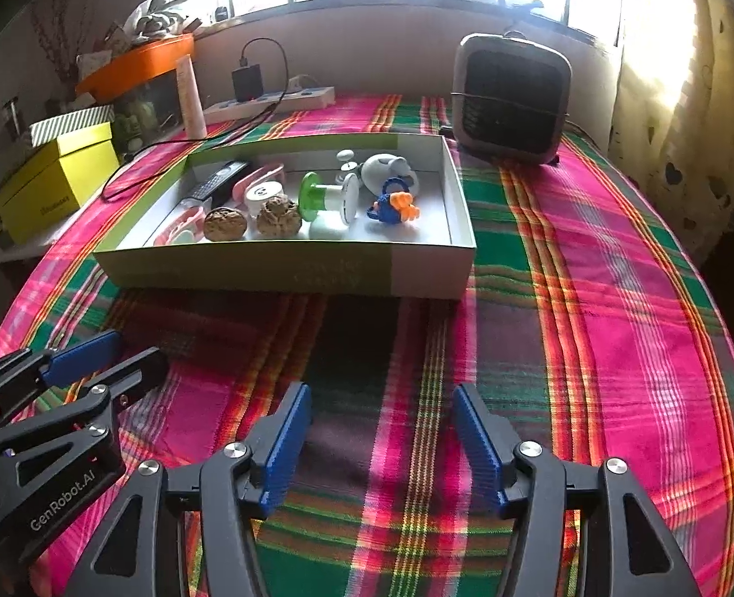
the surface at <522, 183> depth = 24.0 cm
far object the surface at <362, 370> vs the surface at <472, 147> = the surface at <472, 147>
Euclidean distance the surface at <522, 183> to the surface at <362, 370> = 22.3 cm
